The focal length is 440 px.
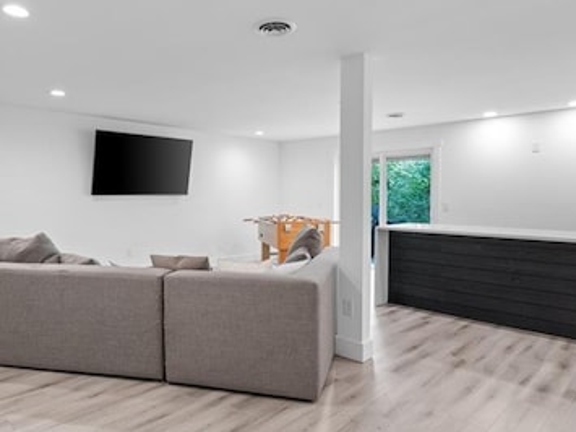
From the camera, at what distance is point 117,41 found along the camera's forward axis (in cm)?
291

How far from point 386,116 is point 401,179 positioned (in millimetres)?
1582

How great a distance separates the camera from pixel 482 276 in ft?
14.1

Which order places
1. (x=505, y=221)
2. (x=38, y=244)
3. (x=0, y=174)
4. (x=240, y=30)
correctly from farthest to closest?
(x=505, y=221), (x=0, y=174), (x=38, y=244), (x=240, y=30)

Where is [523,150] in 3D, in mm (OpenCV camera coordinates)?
(3027, -867, 5861)

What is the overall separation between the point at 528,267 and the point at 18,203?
5557 millimetres

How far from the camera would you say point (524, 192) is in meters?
5.89

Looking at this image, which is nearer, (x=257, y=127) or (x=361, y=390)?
(x=361, y=390)

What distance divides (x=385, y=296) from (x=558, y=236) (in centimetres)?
173

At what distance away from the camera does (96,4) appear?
7.55 feet

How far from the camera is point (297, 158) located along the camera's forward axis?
8.51 m

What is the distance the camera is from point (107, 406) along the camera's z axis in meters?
2.54

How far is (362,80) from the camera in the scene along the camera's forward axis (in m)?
3.26

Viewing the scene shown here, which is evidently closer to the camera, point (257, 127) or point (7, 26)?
point (7, 26)

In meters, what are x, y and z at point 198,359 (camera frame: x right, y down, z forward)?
(-0.58, 0.91, 2.81)

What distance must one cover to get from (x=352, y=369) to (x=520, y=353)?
1.36 meters

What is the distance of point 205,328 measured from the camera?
2785 millimetres

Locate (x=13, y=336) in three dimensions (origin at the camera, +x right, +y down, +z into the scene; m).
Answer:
(-1.95, 0.85, 3.02)

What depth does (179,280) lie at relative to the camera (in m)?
2.82

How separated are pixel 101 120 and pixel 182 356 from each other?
437cm

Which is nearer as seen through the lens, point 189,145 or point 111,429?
point 111,429

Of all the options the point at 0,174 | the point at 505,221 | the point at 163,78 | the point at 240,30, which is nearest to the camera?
the point at 240,30

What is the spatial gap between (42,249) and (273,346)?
6.49 ft
